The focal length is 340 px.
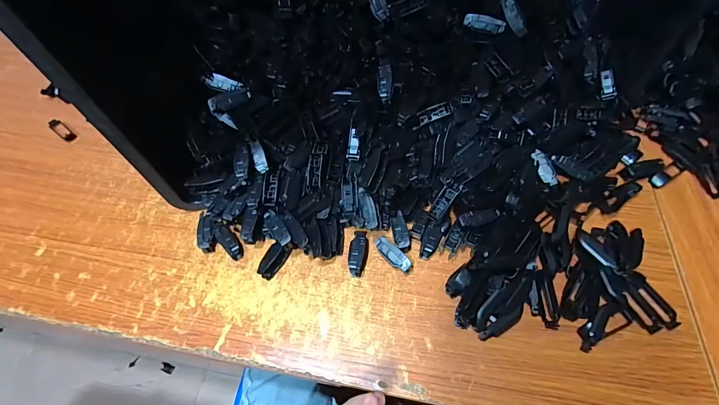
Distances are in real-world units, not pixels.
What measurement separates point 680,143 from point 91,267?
0.736m

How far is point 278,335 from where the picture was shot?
0.343 m

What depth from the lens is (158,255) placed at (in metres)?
0.395

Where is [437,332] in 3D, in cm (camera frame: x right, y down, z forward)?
(7.7, 12.9, 33.9)

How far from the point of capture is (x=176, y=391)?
85.4 cm

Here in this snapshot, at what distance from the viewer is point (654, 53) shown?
0.392 meters

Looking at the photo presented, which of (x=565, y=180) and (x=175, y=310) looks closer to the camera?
(x=175, y=310)

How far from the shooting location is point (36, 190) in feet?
1.496

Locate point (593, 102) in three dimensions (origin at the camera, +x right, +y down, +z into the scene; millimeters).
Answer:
(294, -125, 430)

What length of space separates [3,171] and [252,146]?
0.383 meters

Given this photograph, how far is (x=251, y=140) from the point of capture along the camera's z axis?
0.394 m

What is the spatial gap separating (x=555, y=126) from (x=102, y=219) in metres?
0.574

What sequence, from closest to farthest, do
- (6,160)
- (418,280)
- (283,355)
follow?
(283,355)
(418,280)
(6,160)

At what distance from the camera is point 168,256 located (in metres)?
0.393

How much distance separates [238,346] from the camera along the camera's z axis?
1.109ft

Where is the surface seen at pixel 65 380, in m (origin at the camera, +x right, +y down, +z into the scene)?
(-0.742, 0.450, 0.861)

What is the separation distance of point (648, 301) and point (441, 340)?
0.680 feet

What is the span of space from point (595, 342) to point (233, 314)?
351mm

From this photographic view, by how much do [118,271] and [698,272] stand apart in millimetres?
626

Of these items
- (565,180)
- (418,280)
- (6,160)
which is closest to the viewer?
(418,280)

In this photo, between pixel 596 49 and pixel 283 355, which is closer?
pixel 283 355

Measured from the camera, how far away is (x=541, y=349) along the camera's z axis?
0.324 meters

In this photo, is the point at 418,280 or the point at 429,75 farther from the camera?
the point at 429,75
